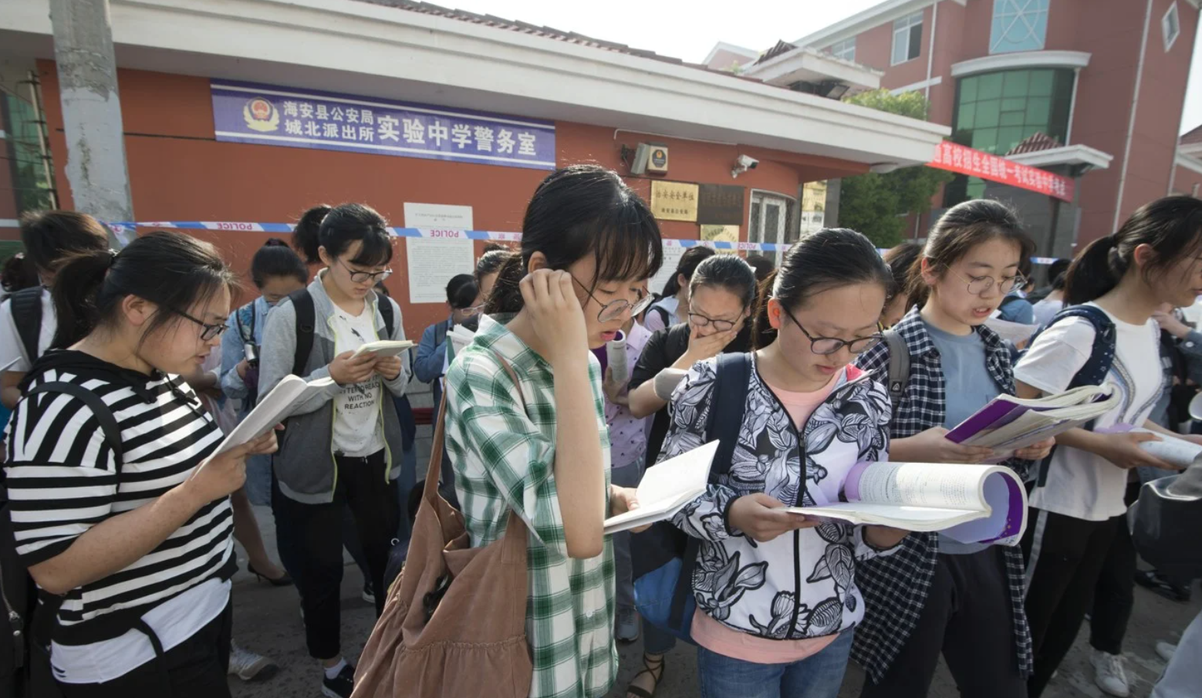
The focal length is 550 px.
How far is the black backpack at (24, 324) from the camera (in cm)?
206.8
